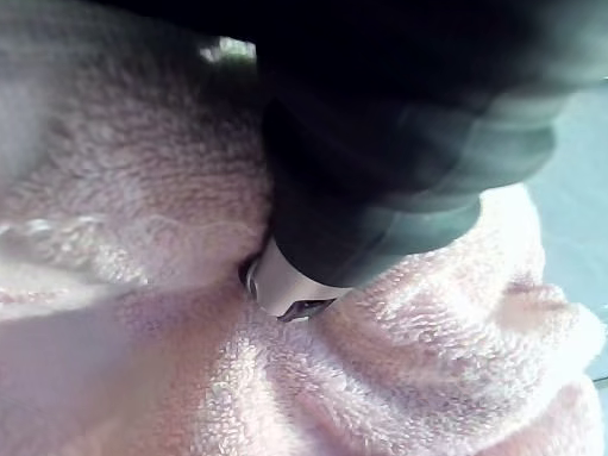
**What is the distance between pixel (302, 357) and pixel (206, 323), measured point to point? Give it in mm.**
about 30 millimetres

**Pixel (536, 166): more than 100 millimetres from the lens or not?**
no

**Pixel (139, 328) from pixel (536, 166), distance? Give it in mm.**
about 110 millimetres

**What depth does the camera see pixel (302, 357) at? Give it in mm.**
about 97 millimetres

